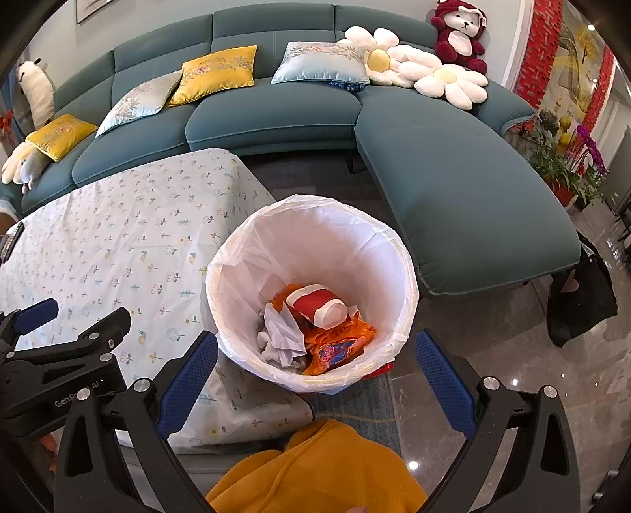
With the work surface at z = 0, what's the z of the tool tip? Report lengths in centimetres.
13.5
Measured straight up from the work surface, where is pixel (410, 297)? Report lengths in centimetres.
1.7
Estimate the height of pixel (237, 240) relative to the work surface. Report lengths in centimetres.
2.3
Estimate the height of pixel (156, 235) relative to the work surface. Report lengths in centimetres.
0.0
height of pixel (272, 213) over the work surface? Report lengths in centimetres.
2.2
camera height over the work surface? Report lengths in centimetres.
26.3
